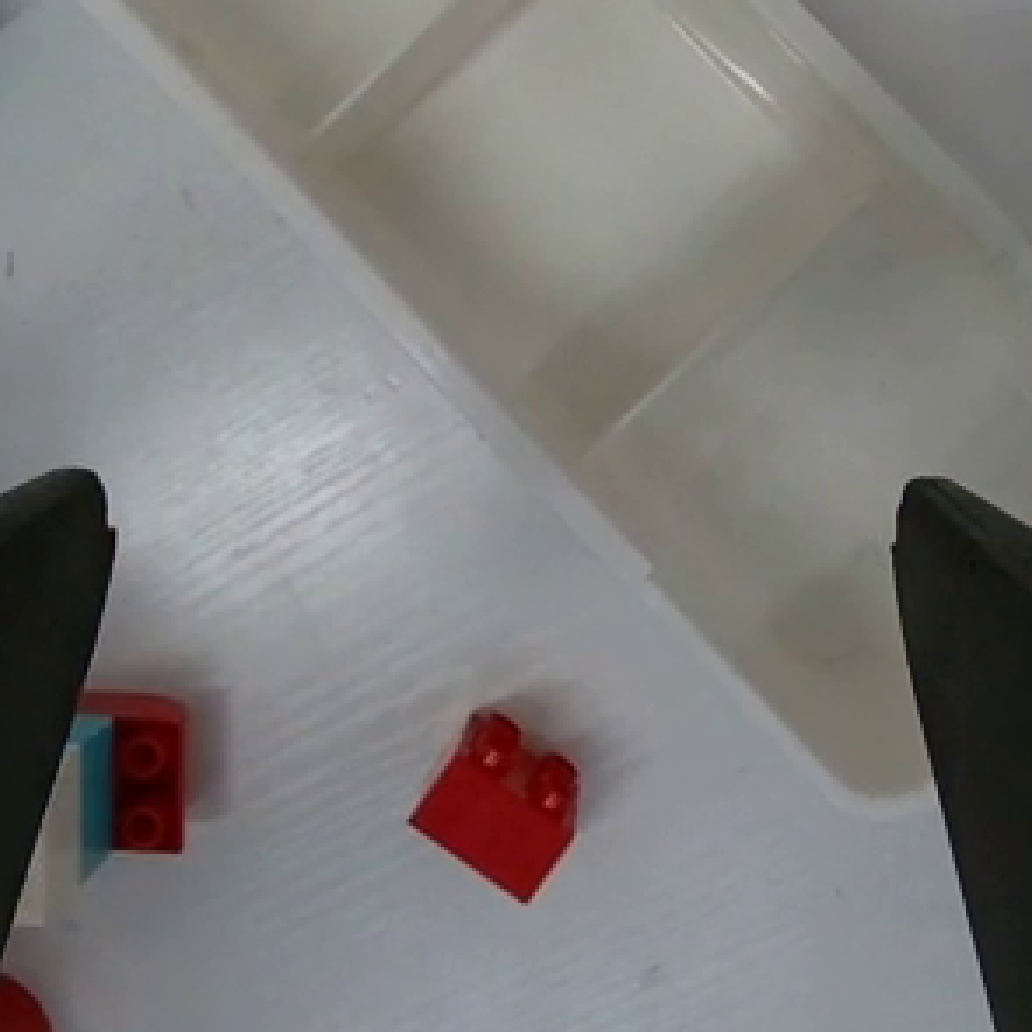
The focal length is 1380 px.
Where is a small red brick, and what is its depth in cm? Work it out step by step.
Pixel: (498, 802)
Opposite edges: (444, 761), (568, 846)
Size in pixels = √((568 - 444)² + (846 - 761)²) = 150 px
True size ≈ 3.2 cm
Distance from the camera = focal length × true size / size in pixels = 1380 × 3.2 / 150 = 29.4 cm
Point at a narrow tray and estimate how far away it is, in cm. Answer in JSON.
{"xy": [589, 204], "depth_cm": 31.7}
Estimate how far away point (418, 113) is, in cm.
31.8
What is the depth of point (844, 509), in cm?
31.6
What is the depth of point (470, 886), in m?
0.33
